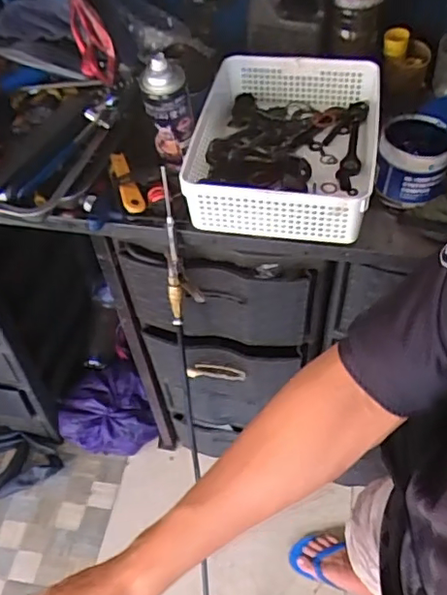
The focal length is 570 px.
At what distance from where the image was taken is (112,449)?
4.826 feet

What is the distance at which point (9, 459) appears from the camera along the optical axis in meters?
1.511

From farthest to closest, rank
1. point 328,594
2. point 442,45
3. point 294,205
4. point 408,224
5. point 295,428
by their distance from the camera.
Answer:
point 328,594, point 442,45, point 408,224, point 294,205, point 295,428

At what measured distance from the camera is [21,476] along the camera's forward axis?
4.785ft

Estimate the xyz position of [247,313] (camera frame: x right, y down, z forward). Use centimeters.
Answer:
(4.0, 2.8, 91.0)

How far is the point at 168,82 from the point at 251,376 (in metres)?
0.533

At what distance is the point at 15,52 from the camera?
86.9cm

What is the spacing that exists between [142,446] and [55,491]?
0.248 metres

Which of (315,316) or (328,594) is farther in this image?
(328,594)

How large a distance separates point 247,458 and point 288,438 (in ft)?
0.117

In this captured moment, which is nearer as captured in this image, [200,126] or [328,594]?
[200,126]

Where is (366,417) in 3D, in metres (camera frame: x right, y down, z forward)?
(0.111, 0.094, 0.431)

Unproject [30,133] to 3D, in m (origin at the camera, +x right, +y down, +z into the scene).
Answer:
(-0.273, -0.231, 0.832)

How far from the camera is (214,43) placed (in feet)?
3.238

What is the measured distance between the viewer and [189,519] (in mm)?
433

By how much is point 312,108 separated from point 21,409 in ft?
3.238

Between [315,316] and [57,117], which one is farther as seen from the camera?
[315,316]

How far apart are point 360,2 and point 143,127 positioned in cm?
37.0

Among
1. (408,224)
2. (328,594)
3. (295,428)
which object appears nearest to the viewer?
(295,428)

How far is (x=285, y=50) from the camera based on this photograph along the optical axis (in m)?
0.937

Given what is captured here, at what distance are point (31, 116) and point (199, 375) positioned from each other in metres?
0.508

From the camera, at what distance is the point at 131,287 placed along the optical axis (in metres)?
0.958

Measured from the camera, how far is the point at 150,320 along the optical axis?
1.009 m
